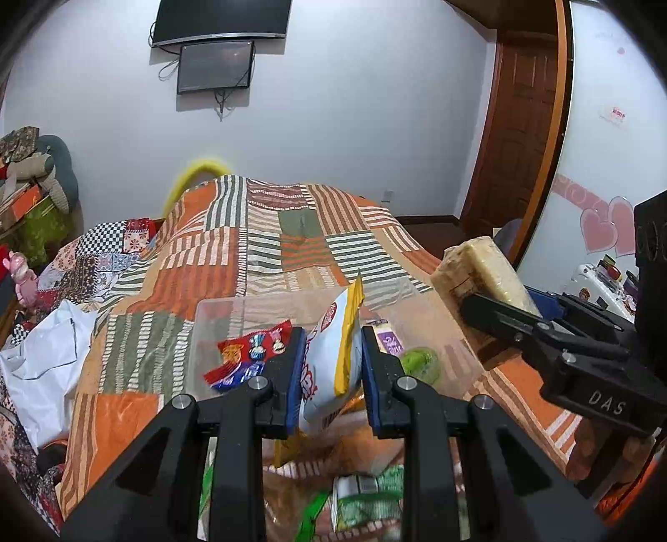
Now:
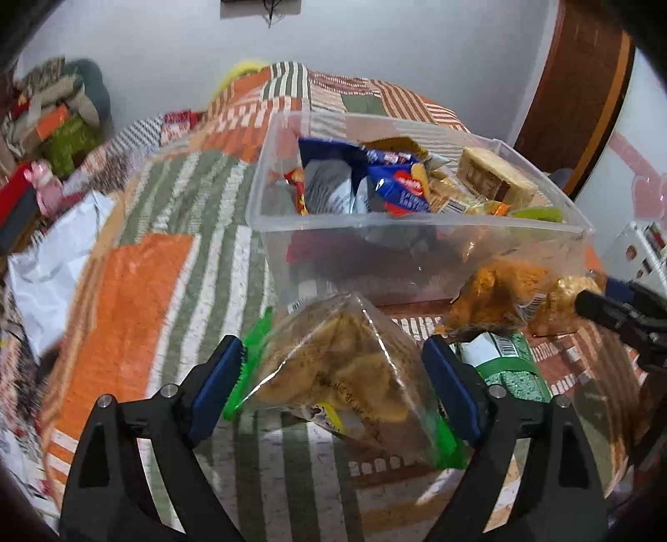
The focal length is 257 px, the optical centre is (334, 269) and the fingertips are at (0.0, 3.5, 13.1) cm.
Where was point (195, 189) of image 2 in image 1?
[153, 356]
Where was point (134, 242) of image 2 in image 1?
[115, 391]
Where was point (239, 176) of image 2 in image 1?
[184, 343]
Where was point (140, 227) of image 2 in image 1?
[118, 380]
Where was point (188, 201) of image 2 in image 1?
[149, 366]
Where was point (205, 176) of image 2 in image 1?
[158, 342]
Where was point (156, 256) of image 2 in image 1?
[134, 409]
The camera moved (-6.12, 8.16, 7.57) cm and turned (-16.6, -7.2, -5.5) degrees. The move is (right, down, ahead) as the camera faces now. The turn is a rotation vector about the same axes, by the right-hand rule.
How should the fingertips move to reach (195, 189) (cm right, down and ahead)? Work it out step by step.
Same point in image 1: (153, 356)
Lens distortion: too large to triangulate
Estimated depth ≈ 20.7 cm
Right of the camera ≈ -13.0 cm
Down from the camera ≈ -7.5 cm
From the fingertips = (right, down, depth) - fingertips = (-13.0, -7.5, 20.7) - (0.0, 3.5, 13.1) = (-13.0, -11.0, 7.6) cm
Between the fingers? no
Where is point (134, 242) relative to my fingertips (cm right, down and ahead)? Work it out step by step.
Same point in image 1: (115, 391)
Lens distortion: too large to triangulate
Estimated depth ≈ 18.0 cm
Right of the camera ≈ -18.2 cm
Down from the camera ≈ -2.4 cm
From the fingertips = (right, down, depth) - fingertips = (-18.2, -2.4, 18.0) - (0.0, 3.5, 13.1) = (-18.2, -5.9, 4.9) cm
Between the fingers? no
